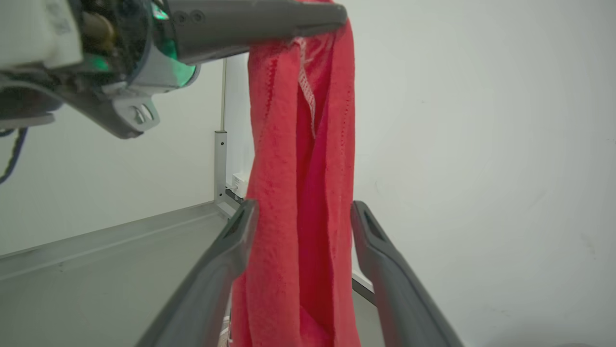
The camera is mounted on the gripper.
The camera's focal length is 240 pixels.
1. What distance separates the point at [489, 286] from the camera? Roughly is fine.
approximately 52cm
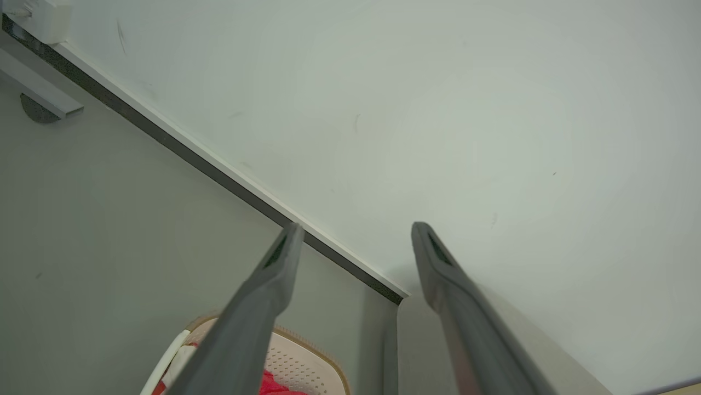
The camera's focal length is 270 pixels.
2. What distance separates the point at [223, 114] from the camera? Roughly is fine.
approximately 61cm
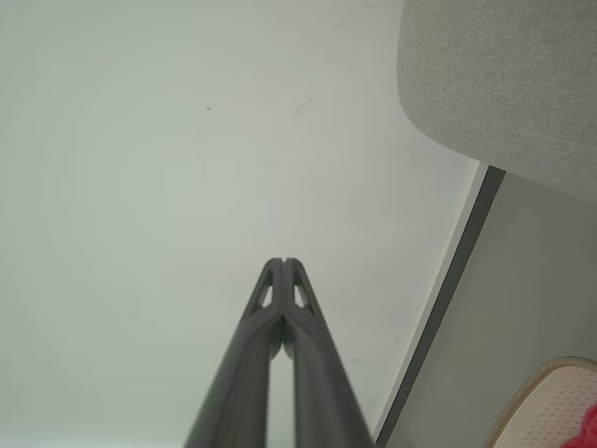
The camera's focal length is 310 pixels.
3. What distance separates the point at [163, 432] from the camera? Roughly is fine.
approximately 88cm
